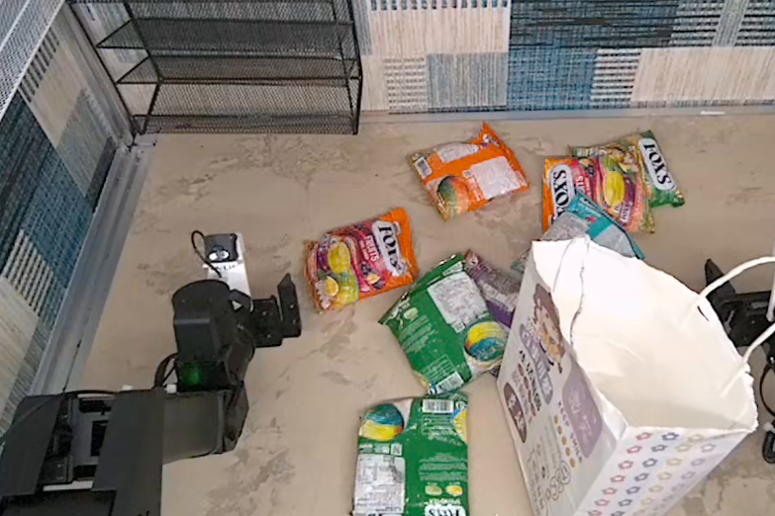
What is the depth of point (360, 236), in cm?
104.4
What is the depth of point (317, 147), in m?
1.198
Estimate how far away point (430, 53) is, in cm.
119.0
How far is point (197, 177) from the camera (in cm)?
116.1
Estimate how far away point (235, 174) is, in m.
1.173
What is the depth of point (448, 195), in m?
1.100
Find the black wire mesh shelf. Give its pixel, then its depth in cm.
(211, 22), 113.5 cm
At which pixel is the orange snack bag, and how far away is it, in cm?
(465, 176), 111.2 cm
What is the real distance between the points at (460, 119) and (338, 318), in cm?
43.3
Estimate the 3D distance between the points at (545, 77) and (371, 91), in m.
0.288
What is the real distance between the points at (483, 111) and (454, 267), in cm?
38.9
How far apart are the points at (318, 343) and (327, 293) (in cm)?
6.6
